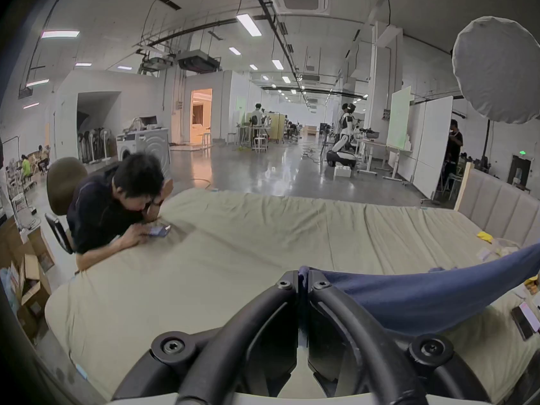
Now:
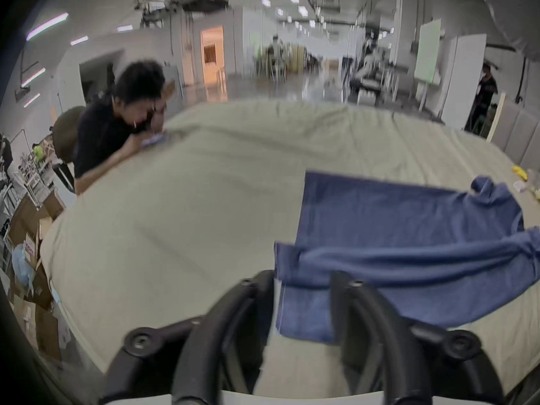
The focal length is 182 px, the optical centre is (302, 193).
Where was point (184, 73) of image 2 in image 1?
[172, 131]
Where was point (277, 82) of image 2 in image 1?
[259, 151]
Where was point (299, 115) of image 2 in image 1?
[283, 221]
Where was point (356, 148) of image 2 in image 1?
[331, 262]
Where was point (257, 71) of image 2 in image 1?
[240, 138]
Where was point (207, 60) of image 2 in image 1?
[195, 121]
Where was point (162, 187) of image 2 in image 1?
[175, 297]
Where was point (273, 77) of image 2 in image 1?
[255, 146]
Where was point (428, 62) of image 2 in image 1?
[399, 129]
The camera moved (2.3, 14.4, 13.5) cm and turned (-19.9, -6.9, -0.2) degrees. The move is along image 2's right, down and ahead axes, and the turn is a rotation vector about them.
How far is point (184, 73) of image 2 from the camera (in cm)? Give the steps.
Same point in image 1: (172, 131)
Lens distortion: too large to triangulate
Estimated depth: about 479.3 cm
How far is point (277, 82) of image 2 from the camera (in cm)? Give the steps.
Same point in image 1: (259, 151)
Lens distortion: too large to triangulate
Estimated depth: about 447.5 cm
